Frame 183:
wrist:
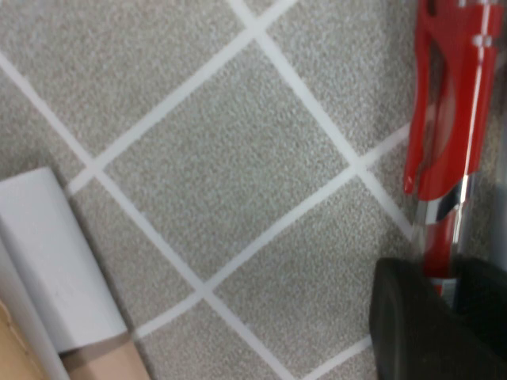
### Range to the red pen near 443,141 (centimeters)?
10.2

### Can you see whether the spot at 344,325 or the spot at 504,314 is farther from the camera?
spot at 344,325

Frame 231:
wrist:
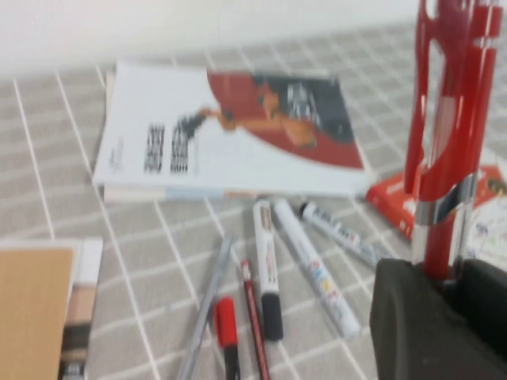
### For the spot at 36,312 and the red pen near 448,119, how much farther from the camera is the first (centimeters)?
26.8

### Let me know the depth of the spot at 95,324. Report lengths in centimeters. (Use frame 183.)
12.1

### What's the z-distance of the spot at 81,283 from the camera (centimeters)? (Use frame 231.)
40.0

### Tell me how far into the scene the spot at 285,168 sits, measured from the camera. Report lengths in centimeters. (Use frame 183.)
11.2

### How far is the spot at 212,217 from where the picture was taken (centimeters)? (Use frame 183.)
11.6

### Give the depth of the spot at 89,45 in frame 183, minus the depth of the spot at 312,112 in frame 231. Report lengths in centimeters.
-49.2

